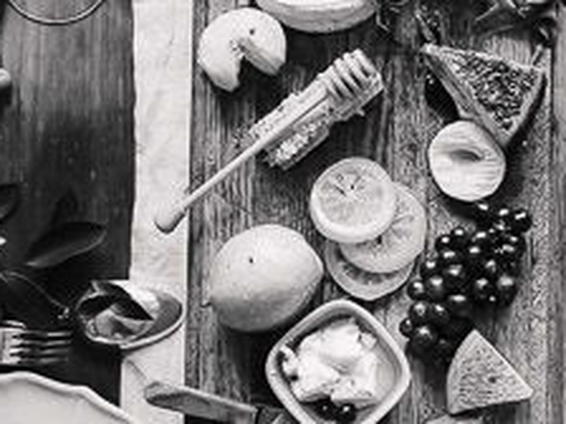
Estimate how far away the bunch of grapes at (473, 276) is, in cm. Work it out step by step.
Edges: (403, 334), (530, 214)
True size: about 16.2 cm
Size in pixels = sqrt((530 - 403)^2 + (334 - 214)^2) = 175 px
Focal length: about 1440 px
Depth = focal length * true size / size in pixels = 1440 * 16.2 / 175 = 133.3 cm
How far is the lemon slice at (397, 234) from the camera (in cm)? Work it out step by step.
Edges: (417, 196), (355, 269)
True size: about 9.0 cm
Size in pixels = sqrt((417 - 355)^2 + (269 - 196)^2) = 96 px
Depth = focal length * true size / size in pixels = 1440 * 9.0 / 96 = 135.0 cm
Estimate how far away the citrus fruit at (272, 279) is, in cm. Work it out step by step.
Edges: (207, 278), (323, 278)
True size: about 10.6 cm
Size in pixels = 323 - 207 = 116 px
Depth = focal length * true size / size in pixels = 1440 * 10.6 / 116 = 131.6 cm
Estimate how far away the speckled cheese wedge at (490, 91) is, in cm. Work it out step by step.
Edges: (420, 57), (545, 90)
True size: about 12.2 cm
Size in pixels = sqrt((545 - 420)^2 + (90 - 57)^2) = 129 px
Depth = focal length * true size / size in pixels = 1440 * 12.2 / 129 = 136.2 cm
